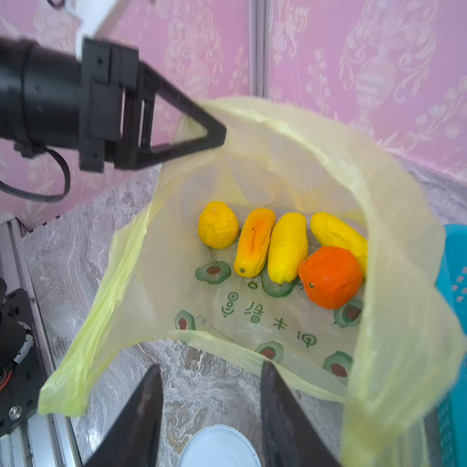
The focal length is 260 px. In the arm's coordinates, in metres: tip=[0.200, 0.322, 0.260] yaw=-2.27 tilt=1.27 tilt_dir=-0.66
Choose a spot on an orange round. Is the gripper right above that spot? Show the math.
Orange round: pixel (330, 276)
Spot straight below the gripper: (235, 457)
Gap right in the picture ≈ 0.133 m
Gap up in the picture ≈ 0.162 m
Picture right, in the arm's axes = (cos(yaw), sin(yaw)) = (cos(-2.27), sin(-2.27)) = (-0.644, -0.765)
Picture up, in the arm's axes = (-sin(yaw), cos(yaw)) = (0.765, -0.644)
Move = gap right × picture right + gap up × picture up = 0.133 × (-0.644, -0.765) + 0.162 × (0.765, -0.644) = (0.038, -0.206) m
Goal = tip + move = (0.200, 0.322) + (0.038, -0.206) = (0.238, 0.116) m
Distance to move = √(0.038² + (-0.206)²) = 0.209 m
Lined up (within 0.02 m)? 0.209 ≥ 0.02, so no
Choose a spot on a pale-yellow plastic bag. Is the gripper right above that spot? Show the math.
Pale-yellow plastic bag: pixel (278, 323)
Spot straight below the gripper: (235, 457)
Gap right in the picture ≈ 0.067 m
Gap up in the picture ≈ 0.136 m
Picture right, in the arm's axes = (cos(yaw), sin(yaw)) = (cos(-2.27), sin(-2.27)) = (-0.644, -0.765)
Picture up, in the arm's axes = (-sin(yaw), cos(yaw)) = (0.765, -0.644)
Move = gap right × picture right + gap up × picture up = 0.067 × (-0.644, -0.765) + 0.136 × (0.765, -0.644) = (0.061, -0.139) m
Goal = tip + move = (0.200, 0.322) + (0.061, -0.139) = (0.261, 0.183) m
Distance to move = √(0.061² + (-0.139)²) = 0.152 m
Lined up (within 0.02 m)? 0.152 ≥ 0.02, so no
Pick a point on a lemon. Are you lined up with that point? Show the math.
Lemon: pixel (218, 224)
Spot straight below the gripper: (235, 457)
Gap right in the picture ≈ -0.003 m
Gap up in the picture ≈ 0.269 m
Picture right, in the arm's axes = (cos(yaw), sin(yaw)) = (cos(-2.27), sin(-2.27)) = (-0.644, -0.765)
Picture up, in the arm's axes = (-sin(yaw), cos(yaw)) = (0.765, -0.644)
Move = gap right × picture right + gap up × picture up = -0.003 × (-0.644, -0.765) + 0.269 × (0.765, -0.644) = (0.208, -0.171) m
Goal = tip + move = (0.200, 0.322) + (0.208, -0.171) = (0.408, 0.151) m
Distance to move = √(0.208² + (-0.171)²) = 0.269 m
Lined up (within 0.02 m)? 0.269 ≥ 0.02, so no
